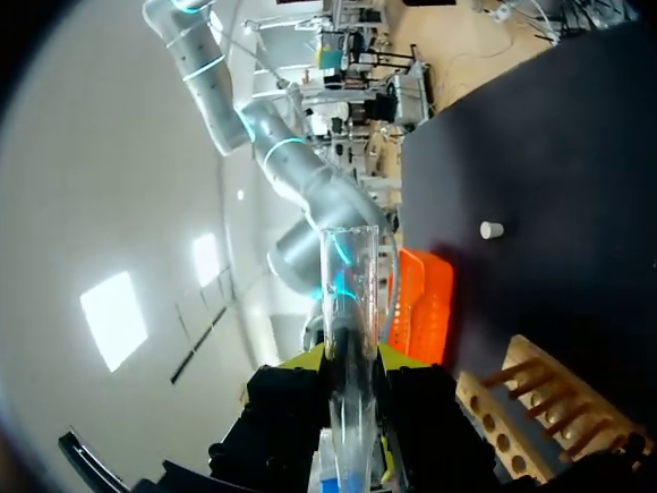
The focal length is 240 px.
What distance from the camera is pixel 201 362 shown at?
2405 mm

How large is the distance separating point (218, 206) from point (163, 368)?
2.531 m

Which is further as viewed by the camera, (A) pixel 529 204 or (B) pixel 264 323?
(B) pixel 264 323

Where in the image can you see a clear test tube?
[353, 300]

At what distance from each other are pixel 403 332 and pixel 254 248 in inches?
186.74

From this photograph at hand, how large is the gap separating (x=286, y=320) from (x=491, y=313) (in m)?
5.827

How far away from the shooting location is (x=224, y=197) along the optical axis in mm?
3526

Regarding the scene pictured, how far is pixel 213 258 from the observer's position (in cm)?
314.7

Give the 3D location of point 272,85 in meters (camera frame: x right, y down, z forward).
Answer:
(-1.426, -3.856, 4.736)

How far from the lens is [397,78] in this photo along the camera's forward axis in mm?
1645

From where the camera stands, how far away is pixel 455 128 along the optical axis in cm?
32.7

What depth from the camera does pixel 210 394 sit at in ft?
7.796

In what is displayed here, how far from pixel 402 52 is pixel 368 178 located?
182.9cm

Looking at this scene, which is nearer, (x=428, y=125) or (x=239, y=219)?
(x=428, y=125)

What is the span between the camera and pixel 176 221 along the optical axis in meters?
2.316

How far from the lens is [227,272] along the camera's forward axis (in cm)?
368.5

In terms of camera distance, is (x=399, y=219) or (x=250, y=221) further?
(x=250, y=221)

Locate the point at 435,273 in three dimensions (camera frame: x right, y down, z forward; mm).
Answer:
(181, 46, 379)
